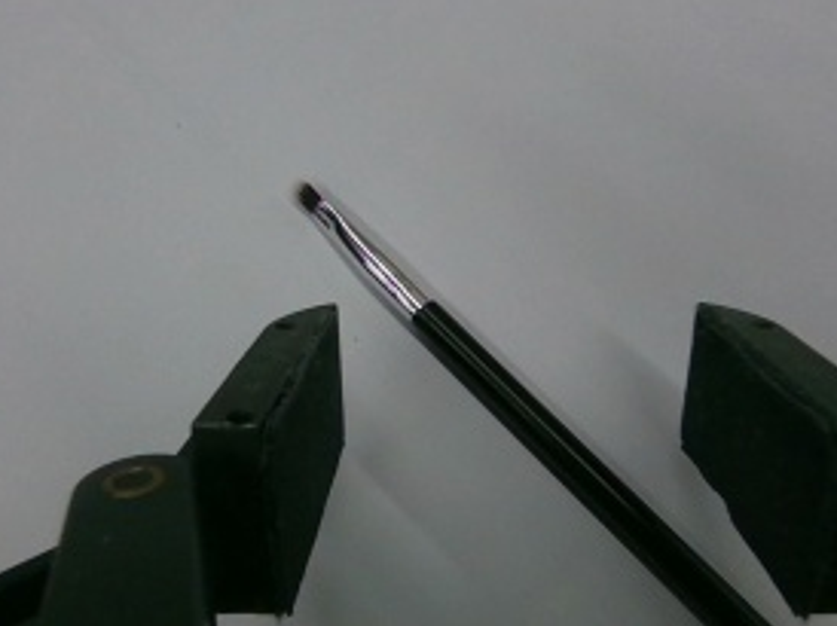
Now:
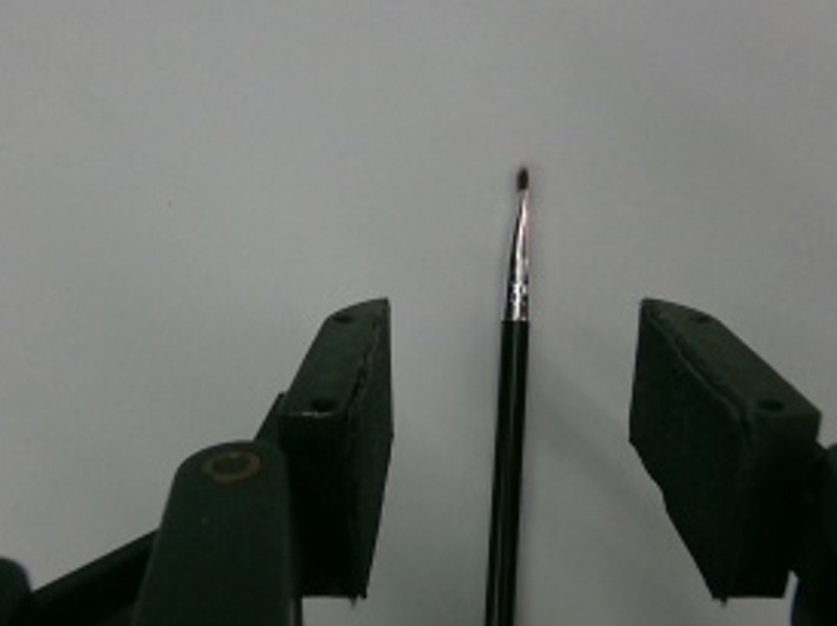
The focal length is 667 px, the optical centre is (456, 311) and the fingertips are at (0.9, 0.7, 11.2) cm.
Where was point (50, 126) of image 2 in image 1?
[53, 50]
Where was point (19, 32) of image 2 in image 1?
out of view
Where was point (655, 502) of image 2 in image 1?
[714, 514]
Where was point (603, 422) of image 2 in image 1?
[641, 430]
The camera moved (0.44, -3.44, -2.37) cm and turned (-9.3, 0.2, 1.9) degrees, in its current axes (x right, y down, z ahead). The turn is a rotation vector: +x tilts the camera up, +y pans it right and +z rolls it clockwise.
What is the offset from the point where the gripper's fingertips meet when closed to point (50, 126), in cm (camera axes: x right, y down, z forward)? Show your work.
In image 1: (53, 50)
Lens distortion: small
Corrected for the turn = (53, 50) rotated by (9.3, -0.2, -1.9) degrees = (6, -70)
Shift in y = -70 - 126 = -196 px
Pixels from centre = -70 - 311 = -381 px
Depth = (focal length · move down - pixels from centre · move ahead) / shift = (667 · (-3.44) - (-381) · (-2.37)) / (-196) = (-2294.48 - 902.97) / (-196) = -3197.45 / (-196) = 16.3 cm
Right of the camera = (x - centre x) · depth / focal length = (50 - 456) · 16.3 / 667 = -9.9 cm
Down from the camera = (y - centre y) · depth / focal length = (126 - 311) · 16.3 / 667 = -4.5 cm
Offset = (right, down, depth) - fingertips = (-9.9, -4.5, 16.3) - (0.9, 0.7, 11.2) = (-10.8, -5.2, 5.1) cm
Between the fingers? no
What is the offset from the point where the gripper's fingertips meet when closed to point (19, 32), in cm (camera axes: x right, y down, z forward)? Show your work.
In image 1: out of view, so can't triangulate
Depth by eye ≈ 16.3 cm
Right of the camera = (x - centre x) · depth / focal length = (19 - 456) · 16.3 / 667 = -10.7 cm
Down from the camera = (y - centre y) · depth / focal length = (32 - 311) · 16.3 / 667 = -6.8 cm
Offset = (right, down, depth) - fingertips = (-10.7, -6.8, 16.3) - (0.9, 0.7, 11.2) = (-11.6, -7.5, 5.1) cm
Between the fingers? no
